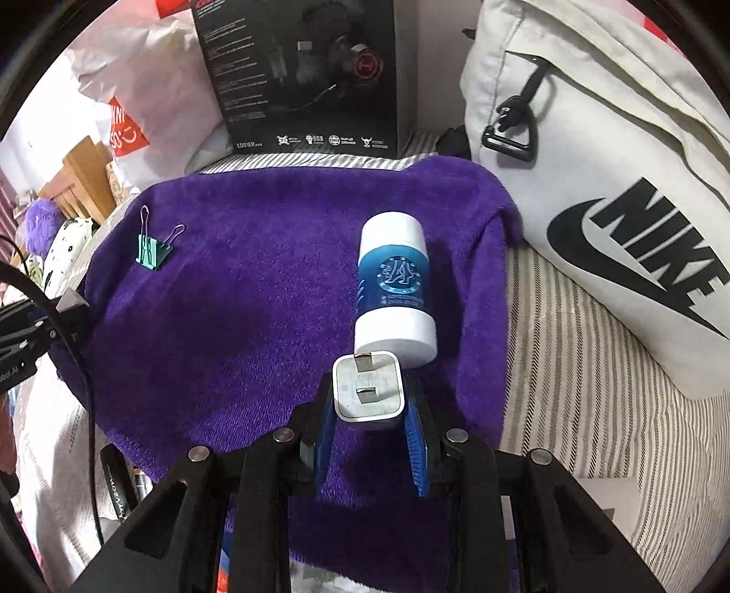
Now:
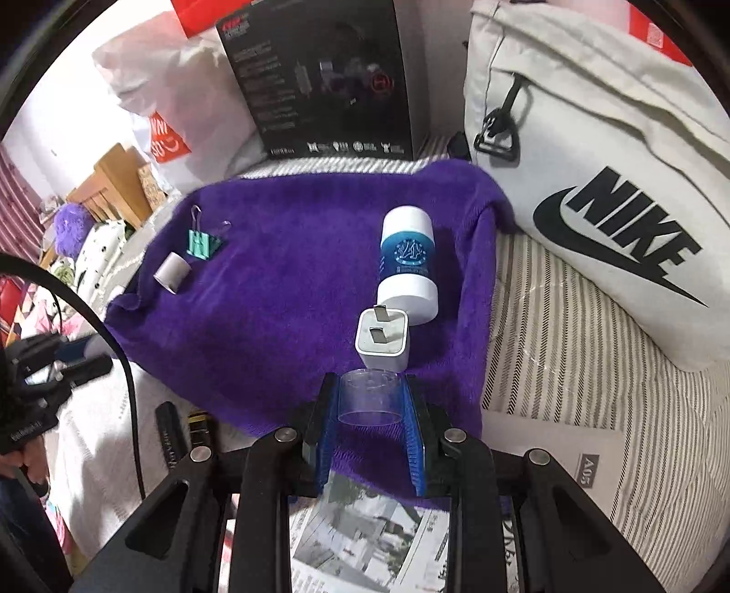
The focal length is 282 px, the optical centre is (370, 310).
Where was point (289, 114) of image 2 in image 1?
[260, 102]
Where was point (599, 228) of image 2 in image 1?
[626, 249]
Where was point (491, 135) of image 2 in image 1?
[502, 128]
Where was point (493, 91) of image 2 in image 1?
[507, 78]
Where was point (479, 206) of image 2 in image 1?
[485, 215]
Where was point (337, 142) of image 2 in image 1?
[311, 135]
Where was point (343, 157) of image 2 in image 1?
[317, 152]
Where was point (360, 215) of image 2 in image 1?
[333, 220]
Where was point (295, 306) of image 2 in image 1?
[250, 336]
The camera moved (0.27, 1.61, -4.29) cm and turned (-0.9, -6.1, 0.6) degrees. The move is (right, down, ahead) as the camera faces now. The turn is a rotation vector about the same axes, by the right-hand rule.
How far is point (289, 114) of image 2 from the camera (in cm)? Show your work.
In image 1: (260, 102)
Lens distortion: too large to triangulate
Depth by eye ≈ 27.0 cm
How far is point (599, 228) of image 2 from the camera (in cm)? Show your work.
In image 1: (626, 249)
Lens distortion: too large to triangulate
Depth by eye ≈ 13.1 cm
